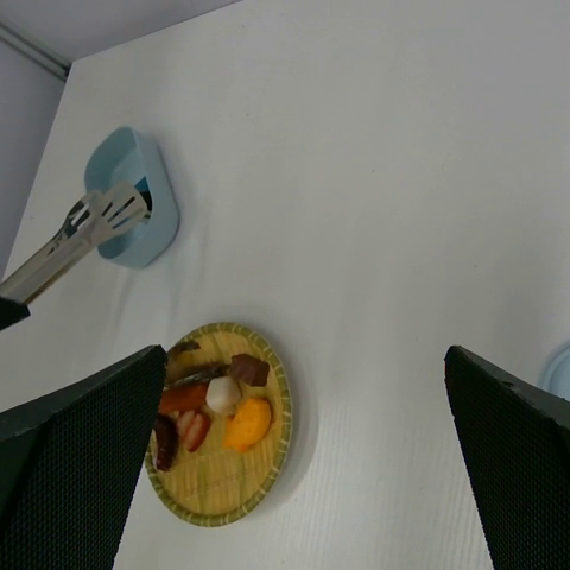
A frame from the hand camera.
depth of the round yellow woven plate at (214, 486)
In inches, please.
16.1 inches.
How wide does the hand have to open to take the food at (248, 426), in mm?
31 millimetres.
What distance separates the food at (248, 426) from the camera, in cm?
39.1 centimetres.
